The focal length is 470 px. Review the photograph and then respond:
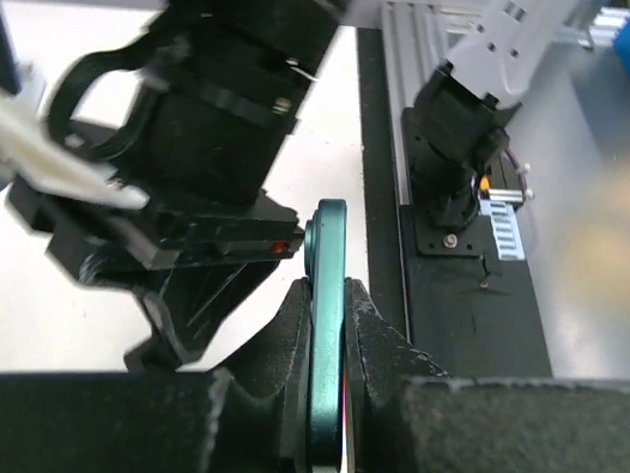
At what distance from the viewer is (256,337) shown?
97 mm

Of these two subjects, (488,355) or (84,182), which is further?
(488,355)

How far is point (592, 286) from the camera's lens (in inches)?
18.61

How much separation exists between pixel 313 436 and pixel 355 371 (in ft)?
0.08

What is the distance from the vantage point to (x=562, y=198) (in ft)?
1.72

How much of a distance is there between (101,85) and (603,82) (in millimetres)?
652

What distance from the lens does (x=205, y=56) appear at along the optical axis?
15.0 cm

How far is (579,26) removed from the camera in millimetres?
667

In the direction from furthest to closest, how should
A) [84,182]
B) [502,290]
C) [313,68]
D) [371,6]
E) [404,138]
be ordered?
[371,6] > [404,138] > [502,290] > [313,68] > [84,182]

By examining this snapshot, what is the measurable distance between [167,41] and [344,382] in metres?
0.12

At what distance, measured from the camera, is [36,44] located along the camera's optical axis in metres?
0.58

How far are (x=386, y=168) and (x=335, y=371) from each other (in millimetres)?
452

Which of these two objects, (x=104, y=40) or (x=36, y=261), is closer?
(x=36, y=261)

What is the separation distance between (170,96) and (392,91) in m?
0.48

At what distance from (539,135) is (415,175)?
0.641 ft

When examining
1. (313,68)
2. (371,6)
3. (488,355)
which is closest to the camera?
(313,68)

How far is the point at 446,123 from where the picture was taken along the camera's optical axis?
1.337ft

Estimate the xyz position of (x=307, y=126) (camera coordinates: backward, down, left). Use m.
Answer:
(-0.549, -0.128, 0.009)

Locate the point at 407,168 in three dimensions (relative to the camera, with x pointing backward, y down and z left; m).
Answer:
(-0.520, -0.076, -0.104)

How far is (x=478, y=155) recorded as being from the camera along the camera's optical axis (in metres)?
0.41

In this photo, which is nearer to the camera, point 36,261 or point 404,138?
point 36,261

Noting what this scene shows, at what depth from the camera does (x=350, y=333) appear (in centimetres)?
9.9

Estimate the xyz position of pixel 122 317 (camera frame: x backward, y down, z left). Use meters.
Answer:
(-0.425, 0.072, 0.171)
